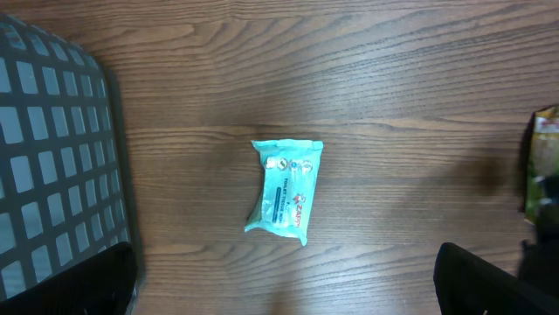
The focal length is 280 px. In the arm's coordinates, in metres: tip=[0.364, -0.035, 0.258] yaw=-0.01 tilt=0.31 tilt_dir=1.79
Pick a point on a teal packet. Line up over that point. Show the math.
Teal packet: pixel (290, 157)
Spot straight below the gripper: (295, 153)
Gap right in the picture ≈ -0.006 m
Gap up in the picture ≈ -0.004 m
Picture right, in the arm's axes = (cos(yaw), sin(yaw)) = (cos(-0.01), sin(-0.01)) = (1.000, -0.010)
Picture up, in the arm's axes = (-sin(yaw), cos(yaw)) = (0.010, 1.000)
Move = gap right · picture right + gap up · picture up = -0.006 · (1.000, -0.010) + (-0.004) · (0.010, 1.000) = (-0.006, -0.004) m
Target = tip + move = (0.364, -0.035) + (-0.006, -0.004) = (0.358, -0.039) m
Length of the move = √((-0.006)² + (-0.004)²) = 0.007 m
Lined up to begin with (within 0.02 m)? 0.007 < 0.02, so yes
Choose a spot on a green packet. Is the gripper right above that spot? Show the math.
Green packet: pixel (542, 180)
Spot straight below the gripper: (295, 153)
Gap right in the picture ≈ 0.286 m
Gap up in the picture ≈ -0.024 m
Picture right, in the arm's axes = (cos(yaw), sin(yaw)) = (cos(-0.01), sin(-0.01)) = (1.000, -0.010)
Picture up, in the arm's axes = (-sin(yaw), cos(yaw)) = (0.010, 1.000)
Move = gap right · picture right + gap up · picture up = 0.286 · (1.000, -0.010) + (-0.024) · (0.010, 1.000) = (0.286, -0.027) m
Target = tip + move = (0.364, -0.035) + (0.286, -0.027) = (0.650, -0.062) m
Length of the move = √(0.286² + (-0.027)²) = 0.287 m
Lined up (within 0.02 m)? 0.287 ≥ 0.02, so no
